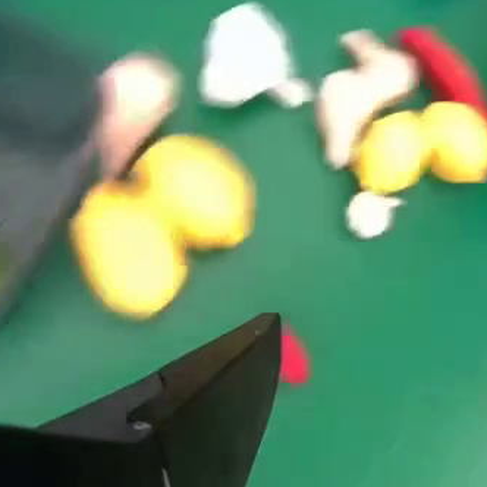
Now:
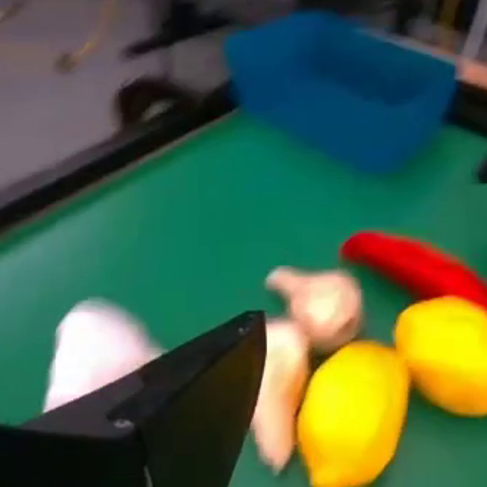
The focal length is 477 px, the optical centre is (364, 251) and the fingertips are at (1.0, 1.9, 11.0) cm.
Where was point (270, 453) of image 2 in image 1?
[333, 158]
